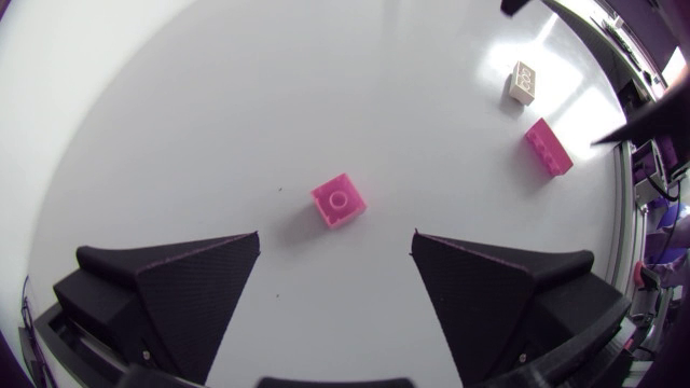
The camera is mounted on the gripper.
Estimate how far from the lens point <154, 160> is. ~9.1 in
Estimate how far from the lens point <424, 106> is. ~9.1 in
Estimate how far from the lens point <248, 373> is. ~5.9 in
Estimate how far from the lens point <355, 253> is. ~7.3 in
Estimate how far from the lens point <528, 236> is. ~6.9 in
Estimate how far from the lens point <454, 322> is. ~2.7 in
